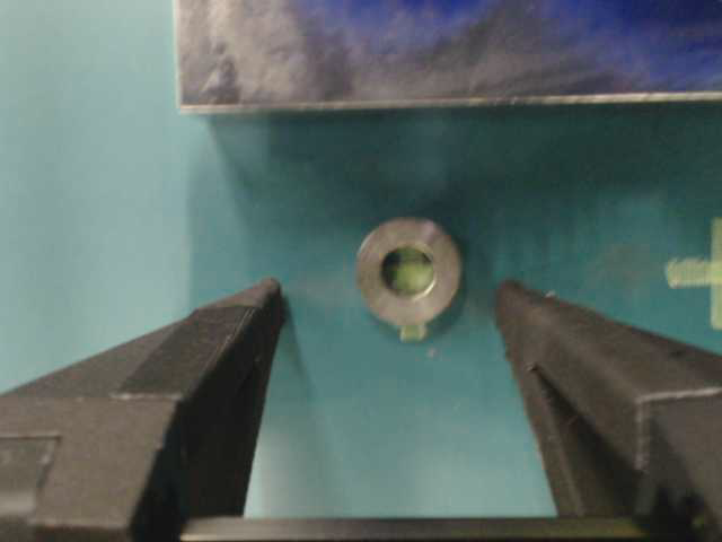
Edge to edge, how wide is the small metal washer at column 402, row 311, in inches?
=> 0.9 inches
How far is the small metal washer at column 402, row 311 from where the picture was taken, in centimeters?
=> 16.1 centimeters
